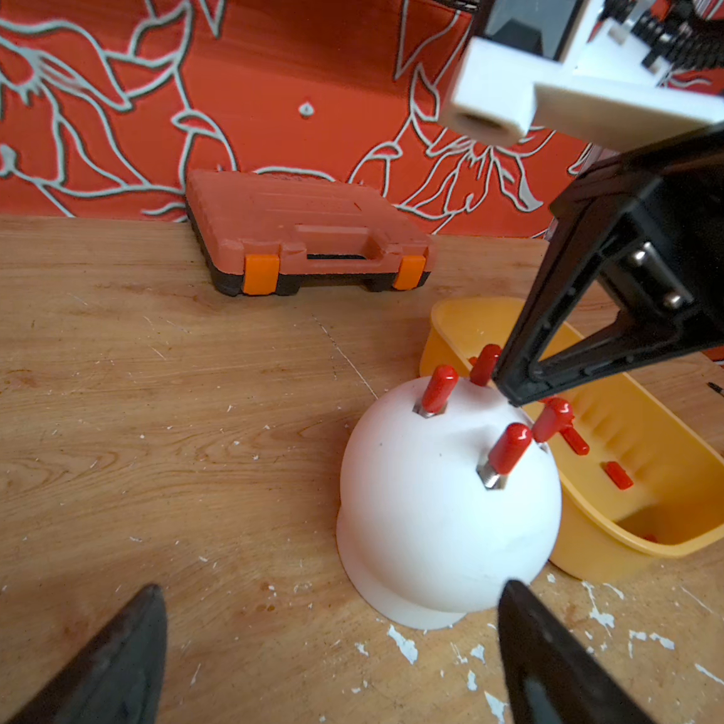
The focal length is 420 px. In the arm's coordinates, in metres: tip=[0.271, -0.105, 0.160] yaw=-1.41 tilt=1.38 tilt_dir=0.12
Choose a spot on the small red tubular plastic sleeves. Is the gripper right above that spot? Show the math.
Small red tubular plastic sleeves: pixel (435, 390)
Where the gripper would land: below the picture
Error right in the picture ≈ 0.056 m
Error up in the picture ≈ 0.105 m
Picture right, in the arm's axes = (cos(yaw), sin(yaw)) = (cos(-1.41), sin(-1.41)) = (0.160, -0.987)
Picture up, in the arm's axes = (-sin(yaw), cos(yaw)) = (0.987, 0.160)
Move = error right * picture right + error up * picture up = 0.056 * (0.160, -0.987) + 0.105 * (0.987, 0.160) = (0.113, -0.038) m
New position = tip + move = (0.271, -0.105) + (0.113, -0.038) = (0.384, -0.143) m
Length of the move = sqrt(0.113^2 + (-0.038)^2) = 0.119 m
Lined up (within 0.02 m)? 0.119 >= 0.02, so no
